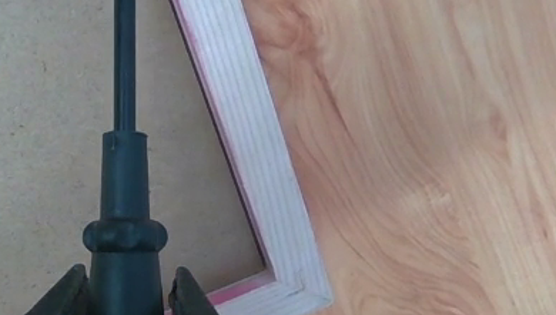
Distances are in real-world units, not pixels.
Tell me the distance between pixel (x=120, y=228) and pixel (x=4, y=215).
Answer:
2.4 inches
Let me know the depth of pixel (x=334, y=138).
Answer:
7.4 inches
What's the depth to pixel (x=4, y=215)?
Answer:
6.0 inches
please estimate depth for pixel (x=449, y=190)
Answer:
8.0 inches
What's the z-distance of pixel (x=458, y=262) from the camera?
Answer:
8.3 inches
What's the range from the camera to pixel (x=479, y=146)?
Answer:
8.0 inches
